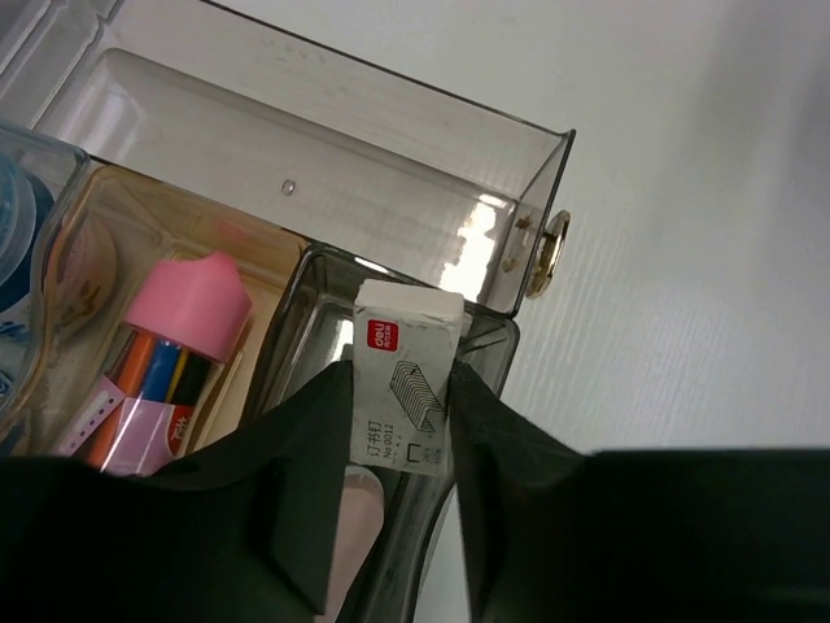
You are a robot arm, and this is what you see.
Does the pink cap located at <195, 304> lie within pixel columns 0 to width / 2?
Yes
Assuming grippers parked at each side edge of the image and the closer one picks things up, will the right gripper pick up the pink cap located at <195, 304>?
No
